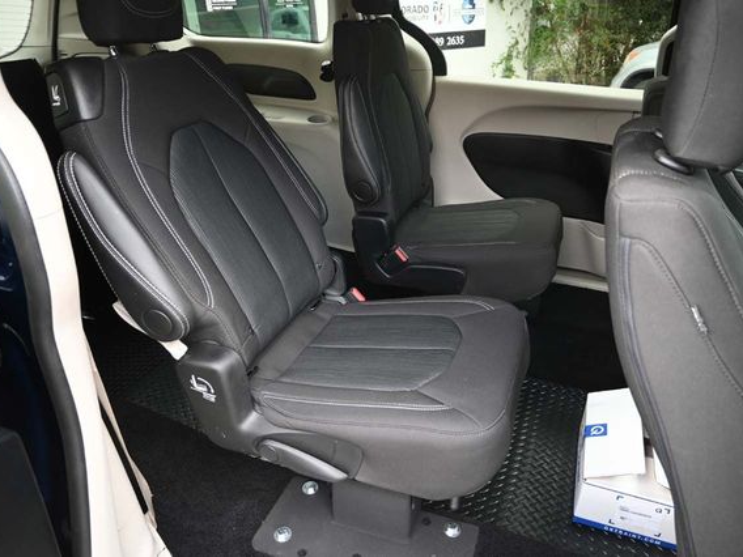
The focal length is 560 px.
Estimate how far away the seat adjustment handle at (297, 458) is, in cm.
107.3
